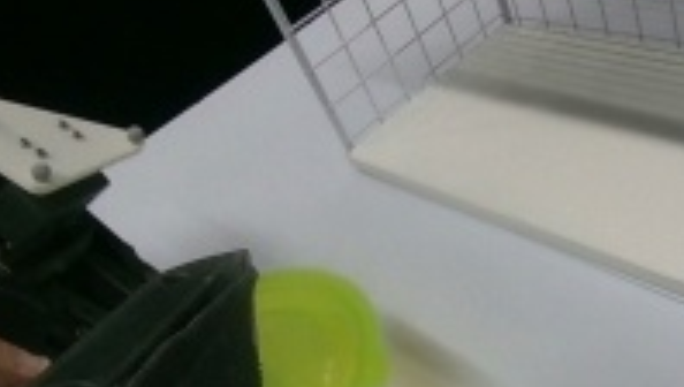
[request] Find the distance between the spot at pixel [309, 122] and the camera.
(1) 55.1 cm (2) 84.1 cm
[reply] 1
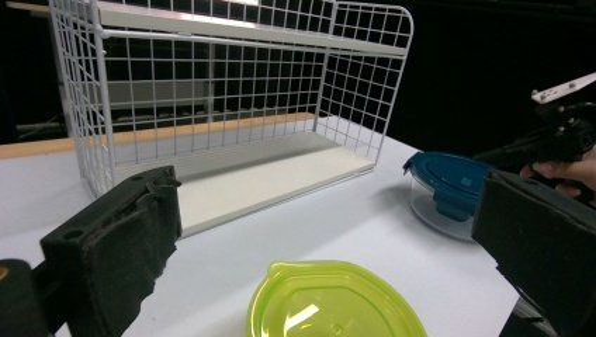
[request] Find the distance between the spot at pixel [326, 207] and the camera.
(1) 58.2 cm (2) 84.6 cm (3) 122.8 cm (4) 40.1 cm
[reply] 4
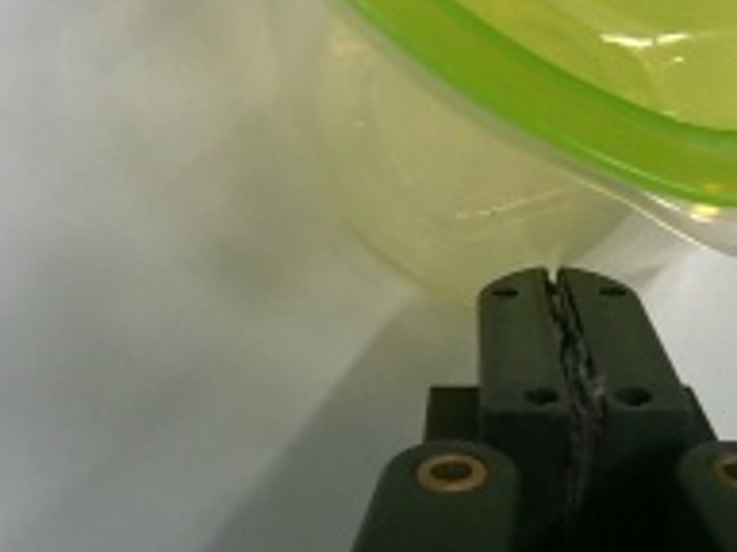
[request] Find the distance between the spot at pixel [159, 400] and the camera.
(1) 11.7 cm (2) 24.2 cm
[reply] 1
